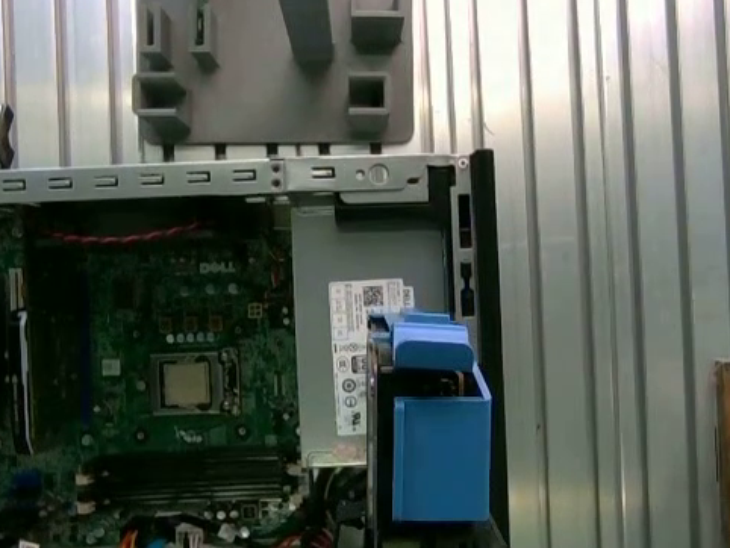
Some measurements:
(1) How far from the camera would you say the spot at pixel x=246, y=297 is (centimeters)? No need to be exact.
Solution: 44 centimetres
(2) From where this photo was taken, how far away is the spot at pixel x=343, y=249 (centimeters)? No need to be exact.
Solution: 30 centimetres
(3) Checking: how far is the spot at pixel x=179, y=50 from my camera right now (centimeters)? No need to be exact.
Solution: 45 centimetres
